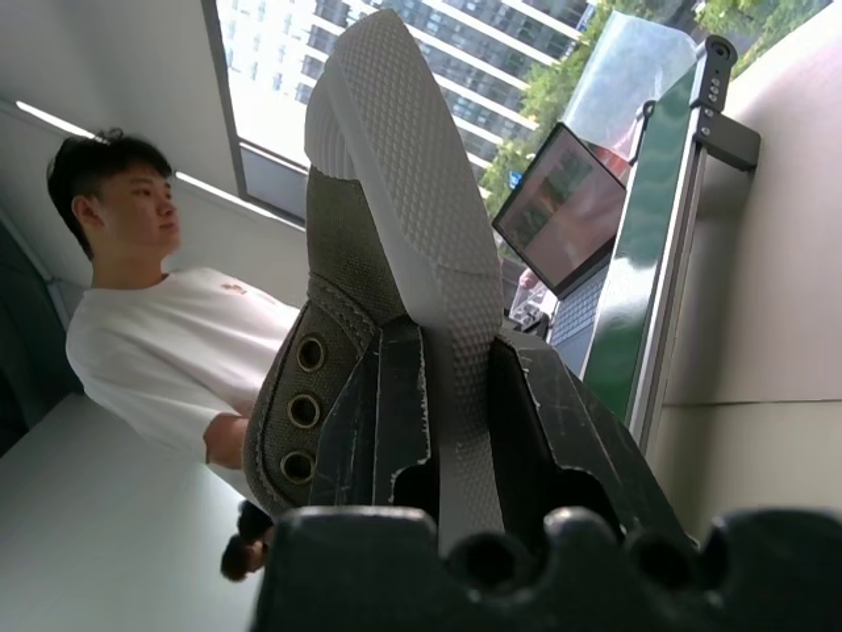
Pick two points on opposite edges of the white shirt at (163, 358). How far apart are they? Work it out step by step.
Physical size ≈ 31.0 cm
Opposite edges: (131, 425), (207, 269)
Size in the image = √((207 − 131)² + (425 − 269)²) = 174 px
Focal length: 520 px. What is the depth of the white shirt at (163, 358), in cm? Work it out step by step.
Depth = focal length × physical size ÷ size in the image = 520 × 31.0 ÷ 174 = 92.6 cm
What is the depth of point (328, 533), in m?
0.055
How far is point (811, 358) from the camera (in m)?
0.311
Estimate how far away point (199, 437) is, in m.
0.833
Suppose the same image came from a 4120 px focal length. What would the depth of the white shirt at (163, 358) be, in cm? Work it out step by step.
Depth = focal length × physical size ÷ size in the image = 4120 × 31.0 ÷ 174 = 734.0 cm
